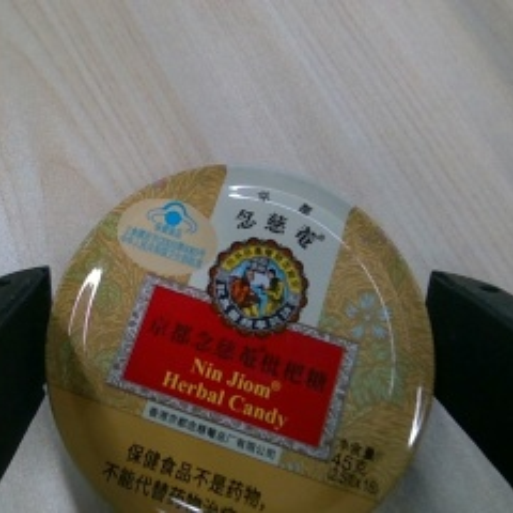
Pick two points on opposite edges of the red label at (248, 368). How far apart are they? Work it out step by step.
True size ≈ 3.6 cm
Opposite edges: (140, 330), (335, 399)
Apparent size = √((335 - 140)² + (399 - 330)²) = 207 px
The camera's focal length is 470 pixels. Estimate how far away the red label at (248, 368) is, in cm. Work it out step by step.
Depth = focal length · true size / apparent size = 470 · 3.6 / 207 = 8.2 cm
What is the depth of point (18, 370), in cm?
7.3
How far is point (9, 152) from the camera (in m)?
0.117
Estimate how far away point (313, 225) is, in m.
0.087
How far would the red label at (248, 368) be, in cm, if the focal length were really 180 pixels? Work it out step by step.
Depth = focal length · true size / apparent size = 180 · 3.6 / 207 = 3.1 cm
